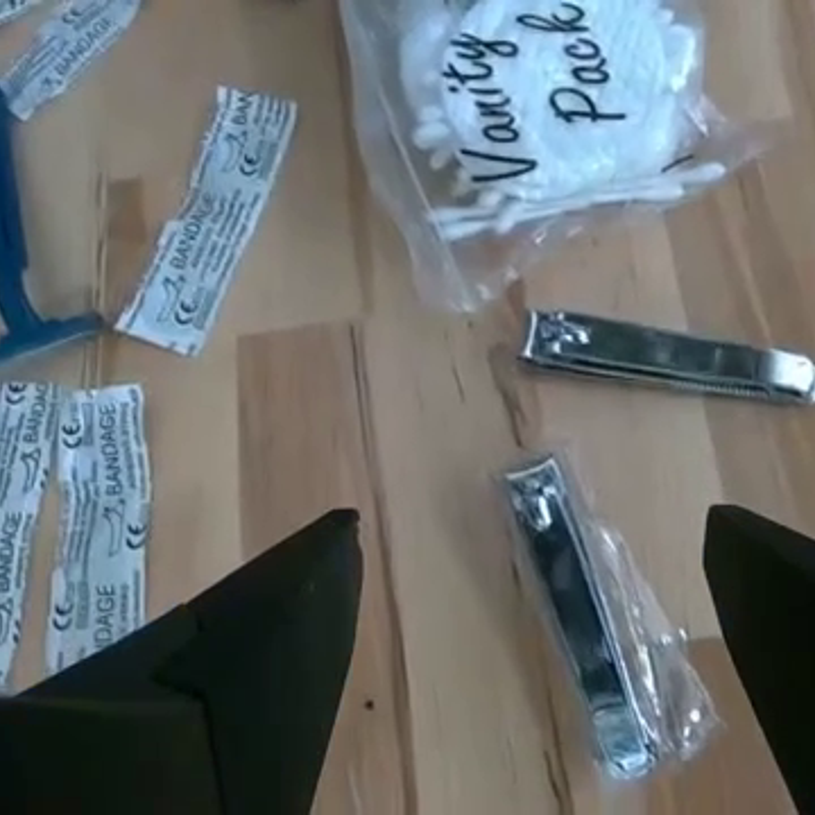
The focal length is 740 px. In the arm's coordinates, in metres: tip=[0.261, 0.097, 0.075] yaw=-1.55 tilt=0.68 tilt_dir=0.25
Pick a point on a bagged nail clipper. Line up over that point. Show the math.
Bagged nail clipper: pixel (596, 623)
Going straight down, the gripper lands at: (577, 572)
Offset right in the picture ≈ 0.004 m
Offset up in the picture ≈ -0.012 m
Picture right, in the arm's axes = (cos(yaw), sin(yaw)) = (cos(-1.55), sin(-1.55)) = (0.021, -1.000)
Picture up, in the arm's axes = (-sin(yaw), cos(yaw)) = (1.000, 0.021)
Move = offset right × picture right + offset up × picture up = 0.004 × (0.021, -1.000) + (-0.012) × (1.000, 0.021) = (-0.012, -0.004) m
Goal = tip + move = (0.261, 0.097) + (-0.012, -0.004) = (0.249, 0.093) m
Length of the move = √((-0.012)² + (-0.004)²) = 0.013 m
Lined up before the move (within 0.02 m)? 0.013 < 0.02, so yes
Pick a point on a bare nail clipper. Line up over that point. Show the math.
Bare nail clipper: pixel (671, 358)
Going straight down, the gripper lands at: (577, 572)
Offset right in the picture ≈ 0.027 m
Offset up in the picture ≈ 0.055 m
Picture right, in the arm's axes = (cos(yaw), sin(yaw)) = (cos(-1.55), sin(-1.55)) = (0.021, -1.000)
Picture up, in the arm's axes = (-sin(yaw), cos(yaw)) = (1.000, 0.021)
Move = offset right × picture right + offset up × picture up = 0.027 × (0.021, -1.000) + 0.055 × (1.000, 0.021) = (0.056, -0.026) m
Goal = tip + move = (0.261, 0.097) + (0.056, -0.026) = (0.317, 0.071) m
Length of the move = √(0.056² + (-0.026)²) = 0.062 m
Lined up before the move (within 0.02 m)? 0.062 ≥ 0.02, so no
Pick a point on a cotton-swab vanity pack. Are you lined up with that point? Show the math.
Cotton-swab vanity pack: pixel (530, 114)
Going straight down, the gripper lands at: (577, 572)
Offset right in the picture ≈ -0.007 m
Offset up in the picture ≈ 0.116 m
Picture right, in the arm's axes = (cos(yaw), sin(yaw)) = (cos(-1.55), sin(-1.55)) = (0.021, -1.000)
Picture up, in the arm's axes = (-sin(yaw), cos(yaw)) = (1.000, 0.021)
Move = offset right × picture right + offset up × picture up = -0.007 × (0.021, -1.000) + 0.116 × (1.000, 0.021) = (0.116, 0.009) m
Goal = tip + move = (0.261, 0.097) + (0.116, 0.009) = (0.377, 0.106) m
Length of the move = √(0.116² + 0.009²) = 0.116 m
Lined up (within 0.02 m)? 0.116 ≥ 0.02, so no
